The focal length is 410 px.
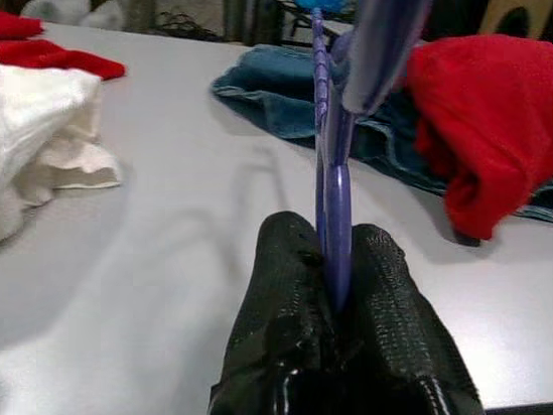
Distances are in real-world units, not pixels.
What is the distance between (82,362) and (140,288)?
41 mm

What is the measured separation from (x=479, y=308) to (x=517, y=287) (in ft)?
0.121

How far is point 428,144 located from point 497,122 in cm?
5.4

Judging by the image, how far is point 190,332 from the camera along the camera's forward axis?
0.170 metres

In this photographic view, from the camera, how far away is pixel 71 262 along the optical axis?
0.196m

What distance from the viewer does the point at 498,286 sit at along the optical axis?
225 mm

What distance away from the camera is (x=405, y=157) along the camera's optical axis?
1.078ft

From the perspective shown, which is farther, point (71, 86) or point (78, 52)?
point (78, 52)

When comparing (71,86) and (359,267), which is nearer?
(359,267)

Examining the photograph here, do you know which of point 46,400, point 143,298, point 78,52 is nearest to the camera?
point 46,400

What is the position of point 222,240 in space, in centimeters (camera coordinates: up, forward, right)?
(-1.8, 22.7, -3.0)

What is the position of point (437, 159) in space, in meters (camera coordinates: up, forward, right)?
(0.037, 0.315, 0.126)

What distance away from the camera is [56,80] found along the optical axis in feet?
0.815

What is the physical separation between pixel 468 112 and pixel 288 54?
236 mm

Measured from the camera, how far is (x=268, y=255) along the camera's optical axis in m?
0.072

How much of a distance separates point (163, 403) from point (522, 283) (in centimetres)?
20.2

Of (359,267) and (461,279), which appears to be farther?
(461,279)

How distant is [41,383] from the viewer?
14.5 centimetres

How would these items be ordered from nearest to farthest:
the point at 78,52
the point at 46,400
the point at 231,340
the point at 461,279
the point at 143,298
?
the point at 231,340 → the point at 46,400 → the point at 143,298 → the point at 461,279 → the point at 78,52

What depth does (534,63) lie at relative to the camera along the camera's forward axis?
30.8 cm

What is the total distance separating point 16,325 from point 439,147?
285mm

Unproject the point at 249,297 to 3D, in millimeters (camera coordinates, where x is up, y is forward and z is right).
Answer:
(-15, 66, -4)

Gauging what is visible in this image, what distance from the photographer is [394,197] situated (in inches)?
11.88
